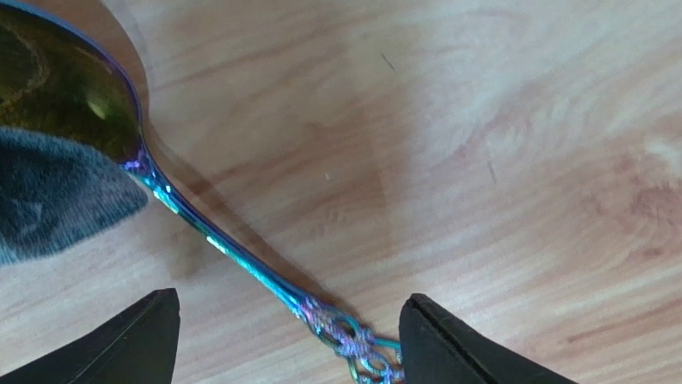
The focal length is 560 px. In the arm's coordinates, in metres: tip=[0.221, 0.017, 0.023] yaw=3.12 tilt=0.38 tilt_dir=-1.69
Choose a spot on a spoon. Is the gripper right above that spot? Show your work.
Spoon: pixel (235, 252)
Where the gripper would land: (285, 283)
Error right in the image ≈ -0.013 m
Error up in the image ≈ 0.011 m
Image right, in the arm's axes = (cos(yaw), sin(yaw)) = (cos(3.12), sin(3.12)) = (-1.000, 0.022)
Image up, in the arm's axes = (-sin(yaw), cos(yaw)) = (-0.022, -1.000)
Move = error right · image right + error up · image up = -0.013 · (-1.000, 0.022) + 0.011 · (-0.022, -1.000) = (0.013, -0.011) m
Goal = tip + move = (0.221, 0.017) + (0.013, -0.011) = (0.234, 0.006) m
Distance to move = √(0.013² + (-0.011)²) = 0.017 m
Lined up (within 0.02 m)? 0.017 < 0.02, so yes
